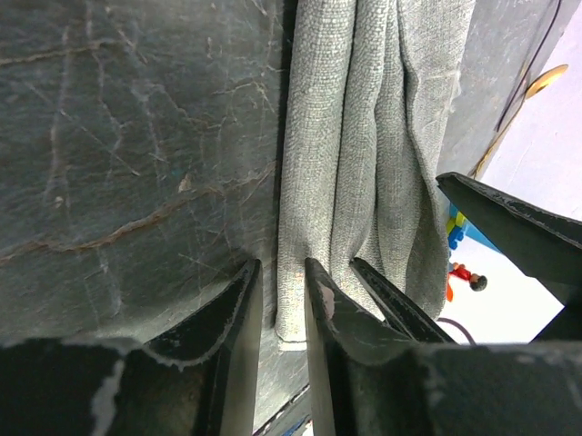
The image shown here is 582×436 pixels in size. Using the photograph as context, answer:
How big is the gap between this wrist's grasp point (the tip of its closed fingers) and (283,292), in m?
0.023

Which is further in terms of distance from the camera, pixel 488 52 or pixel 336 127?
pixel 488 52

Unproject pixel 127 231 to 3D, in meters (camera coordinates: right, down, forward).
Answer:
(-0.038, 0.003, 0.091)

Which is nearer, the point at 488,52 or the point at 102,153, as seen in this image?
the point at 102,153

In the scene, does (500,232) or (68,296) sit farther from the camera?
(500,232)

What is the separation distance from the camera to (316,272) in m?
0.127

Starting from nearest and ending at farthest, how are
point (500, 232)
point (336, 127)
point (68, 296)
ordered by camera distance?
point (68, 296)
point (336, 127)
point (500, 232)

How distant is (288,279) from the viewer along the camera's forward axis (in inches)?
6.37

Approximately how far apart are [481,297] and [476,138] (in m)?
0.405

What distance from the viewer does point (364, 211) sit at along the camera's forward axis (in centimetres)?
15.4

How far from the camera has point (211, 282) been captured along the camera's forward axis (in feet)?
0.432

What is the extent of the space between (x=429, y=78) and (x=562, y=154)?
1.951 feet

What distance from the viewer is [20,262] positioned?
73 millimetres

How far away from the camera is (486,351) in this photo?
0.109ft

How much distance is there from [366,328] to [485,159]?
1.692ft

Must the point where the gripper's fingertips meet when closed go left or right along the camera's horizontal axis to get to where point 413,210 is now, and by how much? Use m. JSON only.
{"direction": "right", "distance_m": 0.055}

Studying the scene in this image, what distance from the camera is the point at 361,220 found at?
156mm

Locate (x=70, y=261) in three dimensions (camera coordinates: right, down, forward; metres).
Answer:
(-0.047, 0.009, 0.082)

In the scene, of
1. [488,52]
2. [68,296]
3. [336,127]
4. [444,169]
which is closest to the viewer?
[68,296]

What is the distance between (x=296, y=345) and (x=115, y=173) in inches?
5.76

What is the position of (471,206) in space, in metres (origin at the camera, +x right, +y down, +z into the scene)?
(0.071, -0.004, 0.156)

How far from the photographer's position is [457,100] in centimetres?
27.2

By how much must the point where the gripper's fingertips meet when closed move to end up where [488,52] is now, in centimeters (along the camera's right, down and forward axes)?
(14.2, -13.5, 12.5)

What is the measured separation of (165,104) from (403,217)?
11.2 centimetres

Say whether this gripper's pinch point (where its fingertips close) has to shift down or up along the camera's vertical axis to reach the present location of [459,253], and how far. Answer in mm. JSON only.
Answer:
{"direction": "down", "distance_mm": 46}

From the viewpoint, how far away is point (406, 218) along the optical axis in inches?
6.48

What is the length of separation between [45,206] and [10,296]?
0.065 feet
